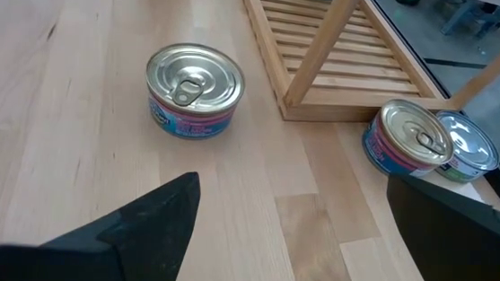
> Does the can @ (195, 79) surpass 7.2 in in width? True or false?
false
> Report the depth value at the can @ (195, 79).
25.3 cm
